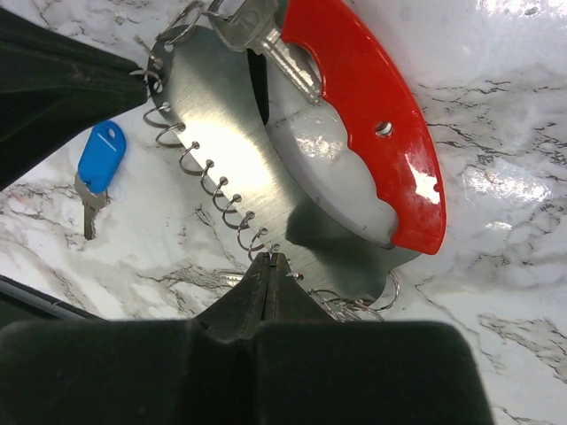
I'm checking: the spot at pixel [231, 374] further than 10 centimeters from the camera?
no
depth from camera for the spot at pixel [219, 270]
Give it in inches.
That's 8.1 inches.
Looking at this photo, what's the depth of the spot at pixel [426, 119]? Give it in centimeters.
Looks like 13.4 centimeters.
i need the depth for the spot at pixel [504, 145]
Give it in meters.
It's 0.128 meters away.
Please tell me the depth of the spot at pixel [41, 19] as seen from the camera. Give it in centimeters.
17.4 centimeters, roughly.
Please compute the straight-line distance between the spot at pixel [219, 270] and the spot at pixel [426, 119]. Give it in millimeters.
~138 millimeters
